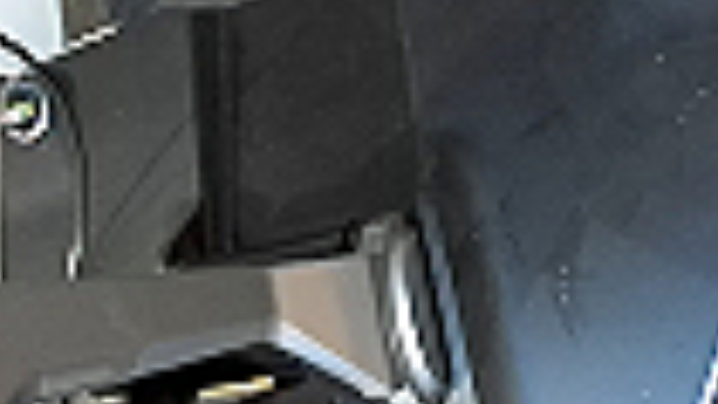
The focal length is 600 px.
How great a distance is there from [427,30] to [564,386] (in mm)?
268

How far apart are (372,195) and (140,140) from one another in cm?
21.5

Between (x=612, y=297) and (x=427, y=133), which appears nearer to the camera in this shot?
(x=612, y=297)

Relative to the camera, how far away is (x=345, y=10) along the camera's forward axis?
52.3 cm

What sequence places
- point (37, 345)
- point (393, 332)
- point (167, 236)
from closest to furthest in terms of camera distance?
point (37, 345), point (393, 332), point (167, 236)

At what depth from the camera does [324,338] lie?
276 millimetres

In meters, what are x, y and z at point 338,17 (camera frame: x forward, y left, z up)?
(0.524, 0.016, 0.159)

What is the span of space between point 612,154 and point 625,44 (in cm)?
7.5

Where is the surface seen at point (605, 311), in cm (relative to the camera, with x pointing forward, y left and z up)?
(35.8, -15.4, -6.9)

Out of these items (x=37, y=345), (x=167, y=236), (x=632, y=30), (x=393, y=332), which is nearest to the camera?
(x=37, y=345)

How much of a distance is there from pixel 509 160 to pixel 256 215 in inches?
8.47

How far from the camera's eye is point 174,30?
54.4 centimetres

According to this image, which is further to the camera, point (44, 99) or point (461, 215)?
point (44, 99)

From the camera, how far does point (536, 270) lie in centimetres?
38.0

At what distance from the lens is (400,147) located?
1.520ft

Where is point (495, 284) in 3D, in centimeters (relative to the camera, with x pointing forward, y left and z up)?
(38.8, -9.1, -5.5)

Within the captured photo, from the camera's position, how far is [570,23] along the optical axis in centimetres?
39.9

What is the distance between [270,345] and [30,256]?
1.287 ft

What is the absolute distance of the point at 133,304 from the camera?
0.619 feet

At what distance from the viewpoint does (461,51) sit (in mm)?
429

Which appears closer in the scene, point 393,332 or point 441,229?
point 393,332

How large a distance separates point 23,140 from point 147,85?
0.136 m

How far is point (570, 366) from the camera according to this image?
36.1cm
